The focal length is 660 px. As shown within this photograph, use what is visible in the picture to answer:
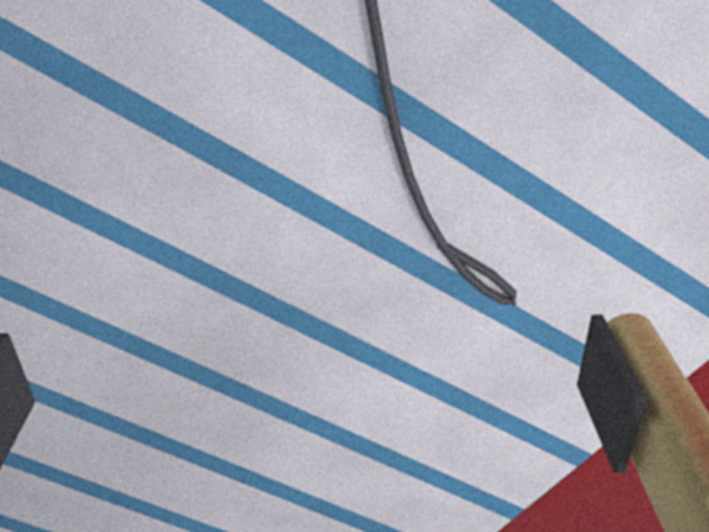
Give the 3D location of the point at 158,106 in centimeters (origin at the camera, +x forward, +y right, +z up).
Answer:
(26.2, -7.8, 6.3)

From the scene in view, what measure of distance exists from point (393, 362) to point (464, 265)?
2.69 inches

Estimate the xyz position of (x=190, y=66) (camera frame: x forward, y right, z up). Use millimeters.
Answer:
(253, -63, 77)

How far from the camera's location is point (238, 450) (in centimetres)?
37.4

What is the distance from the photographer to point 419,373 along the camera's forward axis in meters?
0.344

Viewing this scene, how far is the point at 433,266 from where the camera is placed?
0.307 metres

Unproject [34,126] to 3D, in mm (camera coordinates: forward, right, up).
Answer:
(266, -129, 57)

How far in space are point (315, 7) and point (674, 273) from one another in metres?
0.203

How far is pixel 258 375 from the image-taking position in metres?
0.343

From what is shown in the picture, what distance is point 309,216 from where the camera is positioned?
291 millimetres

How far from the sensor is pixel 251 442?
0.370m

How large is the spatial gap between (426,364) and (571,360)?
0.073 meters

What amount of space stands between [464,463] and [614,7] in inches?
9.92

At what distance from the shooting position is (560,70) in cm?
25.6

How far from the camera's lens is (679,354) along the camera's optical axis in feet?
1.111

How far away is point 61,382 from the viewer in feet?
1.127
